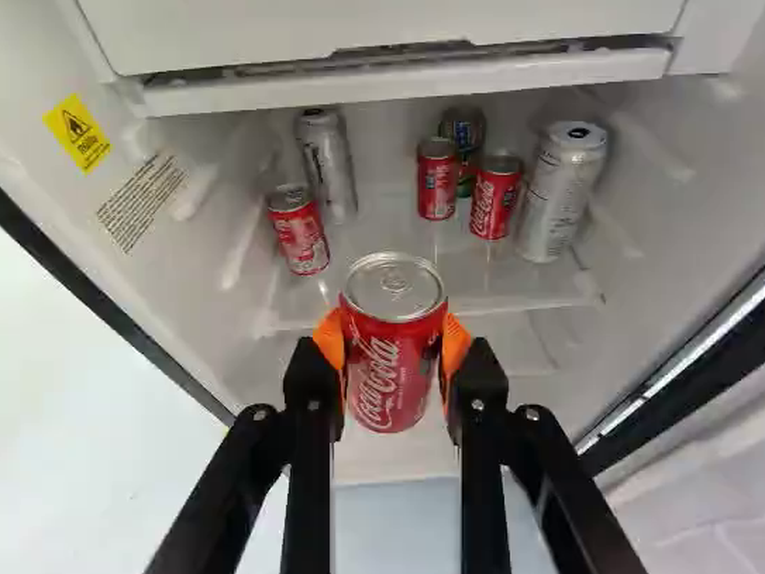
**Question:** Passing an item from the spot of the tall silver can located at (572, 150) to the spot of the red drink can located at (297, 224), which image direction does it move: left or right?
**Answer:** Left.

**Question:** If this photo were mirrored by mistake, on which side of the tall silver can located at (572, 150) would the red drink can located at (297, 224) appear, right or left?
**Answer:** Right.

